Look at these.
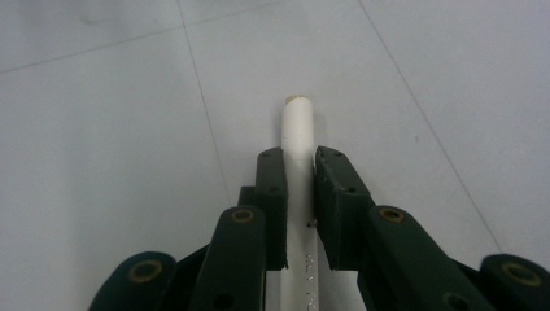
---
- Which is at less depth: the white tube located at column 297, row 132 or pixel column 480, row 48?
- the white tube located at column 297, row 132
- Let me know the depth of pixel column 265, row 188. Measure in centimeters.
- around 7.3 centimetres
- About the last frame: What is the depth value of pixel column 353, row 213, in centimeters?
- around 6.9 centimetres
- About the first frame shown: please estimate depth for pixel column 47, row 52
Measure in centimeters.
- around 14.0 centimetres
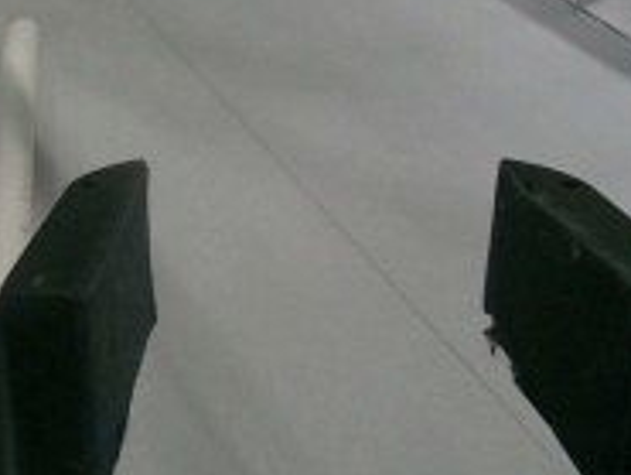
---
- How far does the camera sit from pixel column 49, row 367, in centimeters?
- around 7.1 centimetres
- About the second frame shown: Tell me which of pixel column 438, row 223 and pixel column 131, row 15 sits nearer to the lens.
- pixel column 438, row 223
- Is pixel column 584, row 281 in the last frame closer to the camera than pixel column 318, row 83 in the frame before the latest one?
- yep
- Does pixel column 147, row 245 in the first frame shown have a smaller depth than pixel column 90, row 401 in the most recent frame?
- nope
